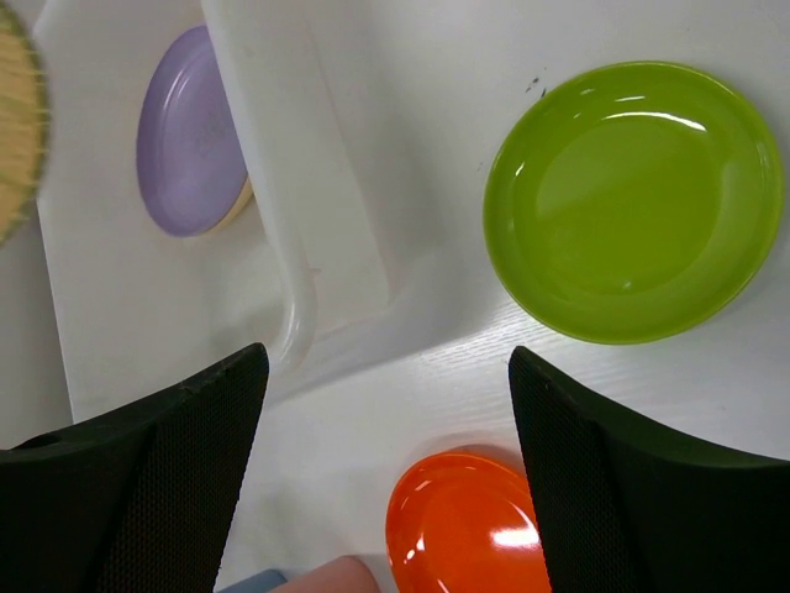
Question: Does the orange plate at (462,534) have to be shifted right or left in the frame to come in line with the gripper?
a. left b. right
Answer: a

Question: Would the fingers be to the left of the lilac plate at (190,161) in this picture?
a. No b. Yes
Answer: a

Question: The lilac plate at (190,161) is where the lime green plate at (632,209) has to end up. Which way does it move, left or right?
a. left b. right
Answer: a

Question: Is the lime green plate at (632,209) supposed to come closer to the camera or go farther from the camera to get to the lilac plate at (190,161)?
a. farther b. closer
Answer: a

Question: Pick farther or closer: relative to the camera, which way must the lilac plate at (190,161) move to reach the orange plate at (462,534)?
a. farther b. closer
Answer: b

